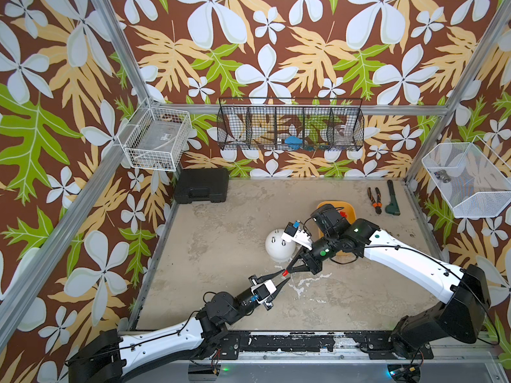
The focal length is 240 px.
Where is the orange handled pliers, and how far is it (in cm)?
(378, 205), 110.7 cm
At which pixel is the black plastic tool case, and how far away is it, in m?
(204, 185), 1.206 m
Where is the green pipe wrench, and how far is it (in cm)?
(393, 208), 110.2 cm
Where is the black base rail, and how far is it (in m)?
(376, 345), 0.756 m
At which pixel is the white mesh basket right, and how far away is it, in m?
(454, 167), 0.916 m
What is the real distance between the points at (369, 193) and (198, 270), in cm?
84.2
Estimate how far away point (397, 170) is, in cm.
123.0
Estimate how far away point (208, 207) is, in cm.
111.0
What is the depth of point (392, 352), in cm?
73.5
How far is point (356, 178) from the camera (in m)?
1.27
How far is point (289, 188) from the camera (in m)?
1.20
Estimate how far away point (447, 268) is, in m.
0.46
